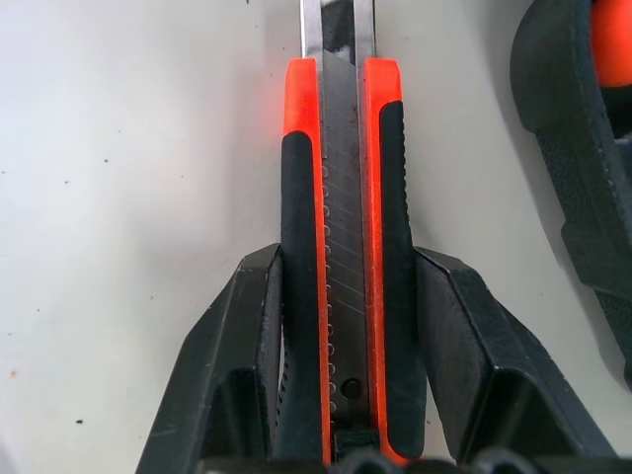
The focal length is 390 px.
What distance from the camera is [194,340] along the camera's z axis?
0.07 meters

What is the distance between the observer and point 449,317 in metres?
0.07

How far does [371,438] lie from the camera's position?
0.297ft

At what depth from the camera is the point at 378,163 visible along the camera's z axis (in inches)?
3.69

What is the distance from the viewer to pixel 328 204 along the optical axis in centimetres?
10.1

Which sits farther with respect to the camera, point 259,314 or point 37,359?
point 37,359

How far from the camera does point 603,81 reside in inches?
3.58

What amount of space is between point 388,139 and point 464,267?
0.116 feet

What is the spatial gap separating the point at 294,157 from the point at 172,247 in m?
0.04

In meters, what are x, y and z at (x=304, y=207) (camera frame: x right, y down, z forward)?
(-0.003, -0.007, 0.092)

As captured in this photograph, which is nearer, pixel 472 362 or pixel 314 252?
pixel 472 362

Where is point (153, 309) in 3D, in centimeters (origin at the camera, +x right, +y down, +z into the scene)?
(-4.2, 1.9, 10.1)

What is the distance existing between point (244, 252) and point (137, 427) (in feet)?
0.18

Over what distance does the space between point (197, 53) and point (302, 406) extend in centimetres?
9.1

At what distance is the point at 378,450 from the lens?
89 millimetres

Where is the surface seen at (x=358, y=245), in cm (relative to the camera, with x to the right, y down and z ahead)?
(1.1, 0.2, 10.0)

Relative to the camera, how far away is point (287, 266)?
9.2 cm

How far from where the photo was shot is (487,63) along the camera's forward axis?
0.341ft

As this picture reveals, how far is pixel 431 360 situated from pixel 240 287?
4.3 centimetres

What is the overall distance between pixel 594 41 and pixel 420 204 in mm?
54
